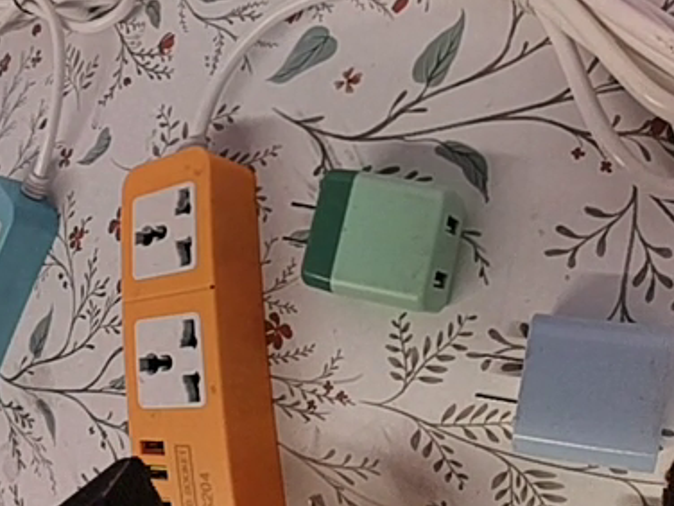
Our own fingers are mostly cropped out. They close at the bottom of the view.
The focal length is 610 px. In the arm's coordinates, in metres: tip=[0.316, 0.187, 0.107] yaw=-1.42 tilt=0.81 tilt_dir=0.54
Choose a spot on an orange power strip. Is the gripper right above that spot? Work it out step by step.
Orange power strip: pixel (187, 357)
Where the gripper would land: (509, 439)
Offset right in the picture: about -0.112 m
Offset up in the picture: about 0.023 m
Picture right, in the arm's axes = (cos(yaw), sin(yaw)) = (cos(-1.42), sin(-1.42)) = (0.150, -0.989)
Picture up, in the arm's axes = (-sin(yaw), cos(yaw)) = (0.989, 0.150)
Move = offset right * picture right + offset up * picture up = -0.112 * (0.150, -0.989) + 0.023 * (0.989, 0.150) = (0.006, 0.114) m
Target = tip + move = (0.316, 0.187) + (0.006, 0.114) = (0.322, 0.301) m
Distance to move = sqrt(0.006^2 + 0.114^2) = 0.114 m
Lined up (within 0.02 m)? 0.114 >= 0.02, so no
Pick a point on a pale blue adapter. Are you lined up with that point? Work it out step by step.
Pale blue adapter: pixel (596, 390)
Where the gripper would land: (509, 439)
Offset right in the picture: about 0.025 m
Offset up in the picture: about 0.012 m
Picture right, in the arm's axes = (cos(yaw), sin(yaw)) = (cos(-1.42), sin(-1.42)) = (0.150, -0.989)
Picture up, in the arm's axes = (-sin(yaw), cos(yaw)) = (0.989, 0.150)
Move = offset right * picture right + offset up * picture up = 0.025 * (0.150, -0.989) + 0.012 * (0.989, 0.150) = (0.016, -0.023) m
Target = tip + move = (0.316, 0.187) + (0.016, -0.023) = (0.332, 0.164) m
Distance to move = sqrt(0.016^2 + (-0.023)^2) = 0.028 m
Lined up (within 0.02 m)? 0.028 >= 0.02, so no
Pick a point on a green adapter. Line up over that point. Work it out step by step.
Green adapter: pixel (384, 237)
Where the gripper would land: (509, 439)
Offset right in the picture: about -0.036 m
Offset up in the picture: about 0.061 m
Picture right, in the arm's axes = (cos(yaw), sin(yaw)) = (cos(-1.42), sin(-1.42)) = (0.150, -0.989)
Picture up, in the arm's axes = (-sin(yaw), cos(yaw)) = (0.989, 0.150)
Move = offset right * picture right + offset up * picture up = -0.036 * (0.150, -0.989) + 0.061 * (0.989, 0.150) = (0.055, 0.045) m
Target = tip + move = (0.316, 0.187) + (0.055, 0.045) = (0.371, 0.232) m
Distance to move = sqrt(0.055^2 + 0.045^2) = 0.071 m
Lined up before moving (within 0.02 m)? 0.071 >= 0.02, so no
